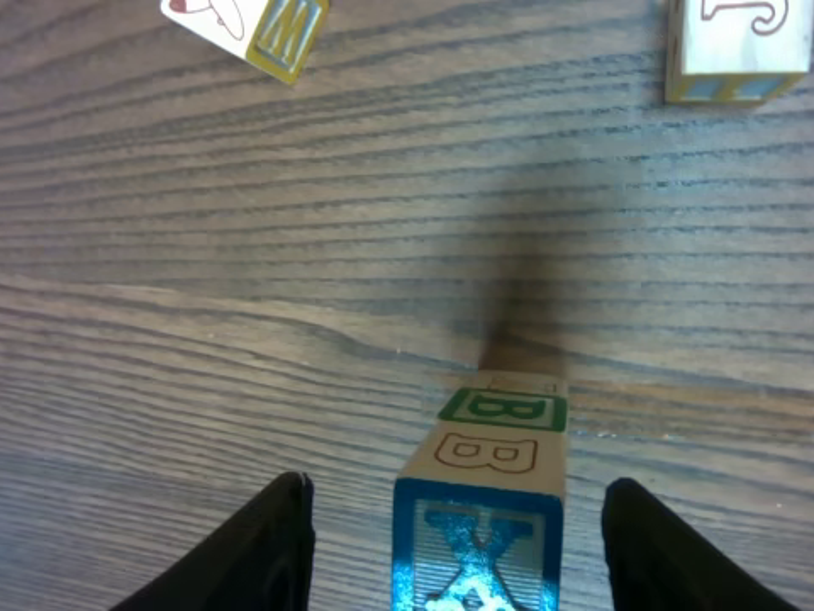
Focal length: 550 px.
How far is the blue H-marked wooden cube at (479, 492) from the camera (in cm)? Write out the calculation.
Physical span ~ 2.8 cm
Edges: (396, 489), (564, 496)
Span in pixels = sqrt((564 - 396)**2 + (496 - 489)**2) = 168 px
Depth = focal length * physical span / span in pixels = 550 * 2.8 / 168 = 9.2 cm
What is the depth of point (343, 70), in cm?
18.0
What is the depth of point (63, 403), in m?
0.214
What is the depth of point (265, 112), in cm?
18.6
